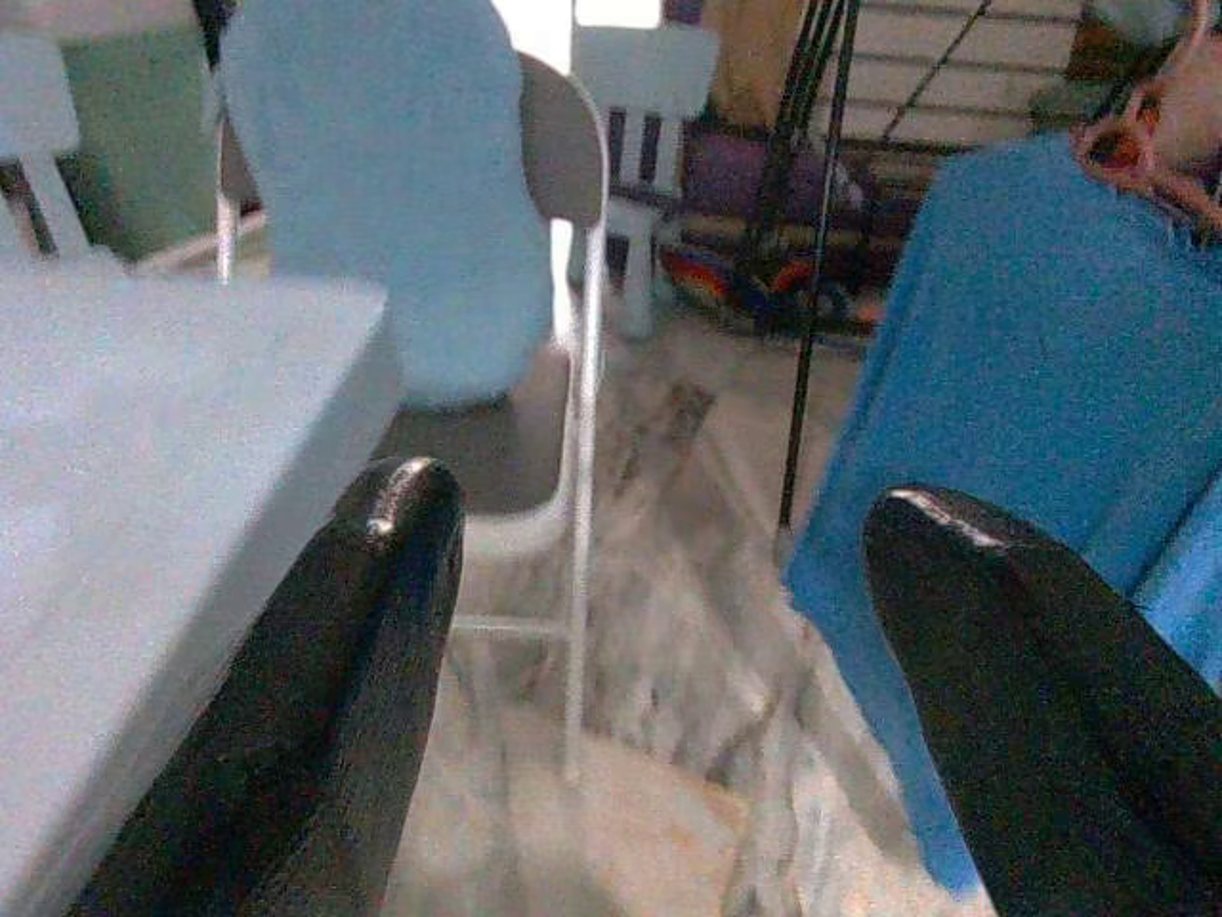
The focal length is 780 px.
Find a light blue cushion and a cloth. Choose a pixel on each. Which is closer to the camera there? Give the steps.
Light blue cushion: at (371, 106), depth ≈ 74.2 cm
Cloth: at (1041, 377), depth ≈ 60.6 cm
Compare the depths: 60.6 < 74.2
Closer: cloth
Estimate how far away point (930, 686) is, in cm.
8.6
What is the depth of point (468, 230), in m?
0.779
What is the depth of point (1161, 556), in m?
0.510
